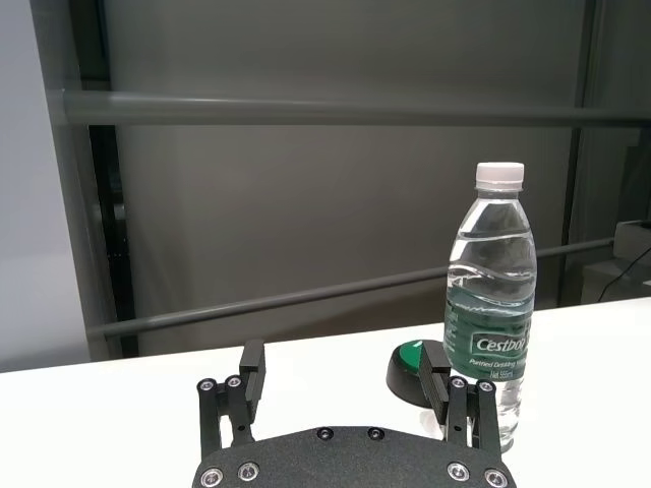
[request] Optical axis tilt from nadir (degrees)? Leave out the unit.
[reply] 77
